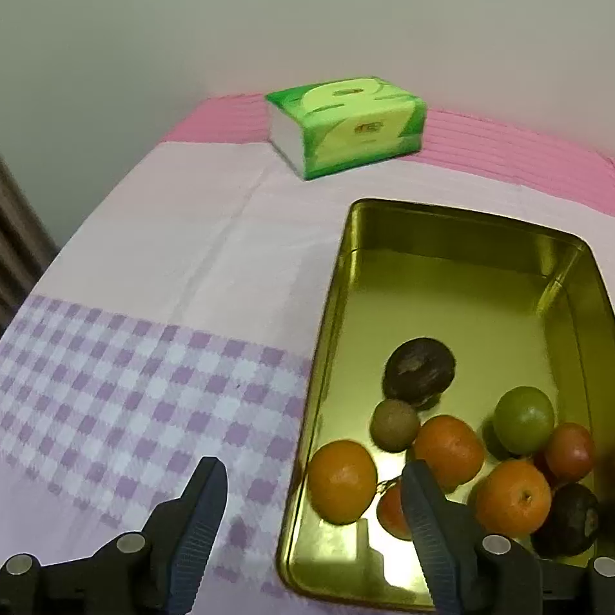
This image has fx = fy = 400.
Q1. With x increasing rightward, is the step dx from the gold metal tray at (x=515, y=294) to the image centre positive?
A1. no

Q2. If the image is turned a quarter turn clockwise, does the green fruit at (x=522, y=421) end up higher or lower than the dark fruit at (x=422, y=366)?
A2. lower

Q3. To bring the green fruit at (x=522, y=421) toward the dark fruit at (x=422, y=366), should the gripper drag it leftward in the image?
A3. yes

